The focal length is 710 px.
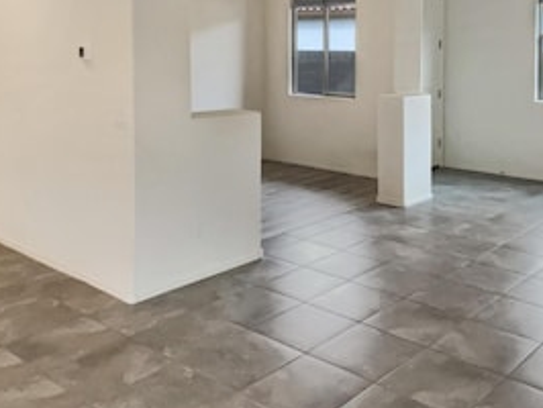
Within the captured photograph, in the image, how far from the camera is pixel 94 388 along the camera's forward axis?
10.7ft

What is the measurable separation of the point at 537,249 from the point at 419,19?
9.01 ft

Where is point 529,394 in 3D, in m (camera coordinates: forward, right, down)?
(3.00, 1.14, 0.84)

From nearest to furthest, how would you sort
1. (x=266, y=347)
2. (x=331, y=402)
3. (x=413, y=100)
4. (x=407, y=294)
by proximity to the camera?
1. (x=331, y=402)
2. (x=266, y=347)
3. (x=407, y=294)
4. (x=413, y=100)

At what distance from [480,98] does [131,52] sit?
5215 mm

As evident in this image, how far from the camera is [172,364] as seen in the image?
349cm

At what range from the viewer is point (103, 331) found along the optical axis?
3.95m

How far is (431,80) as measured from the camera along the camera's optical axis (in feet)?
27.6

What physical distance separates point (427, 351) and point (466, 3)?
585 cm

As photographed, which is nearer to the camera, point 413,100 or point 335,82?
point 413,100

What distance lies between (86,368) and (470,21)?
6418 millimetres

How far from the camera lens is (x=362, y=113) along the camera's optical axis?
871 cm

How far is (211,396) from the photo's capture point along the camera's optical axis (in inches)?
124

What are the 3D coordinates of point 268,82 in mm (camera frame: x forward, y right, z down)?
(9862, -6, -1656)

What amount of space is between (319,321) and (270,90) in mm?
6265

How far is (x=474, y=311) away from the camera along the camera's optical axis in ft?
13.2

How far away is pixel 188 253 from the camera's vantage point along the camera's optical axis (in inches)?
186

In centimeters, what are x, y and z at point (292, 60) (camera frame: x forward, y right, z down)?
(953, 32, -191)

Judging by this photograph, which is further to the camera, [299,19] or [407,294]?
[299,19]

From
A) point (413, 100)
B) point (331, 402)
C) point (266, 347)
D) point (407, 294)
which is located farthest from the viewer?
point (413, 100)

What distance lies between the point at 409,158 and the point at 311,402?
4118 millimetres

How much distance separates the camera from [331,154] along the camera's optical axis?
9.10 meters

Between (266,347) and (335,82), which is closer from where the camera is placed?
(266,347)
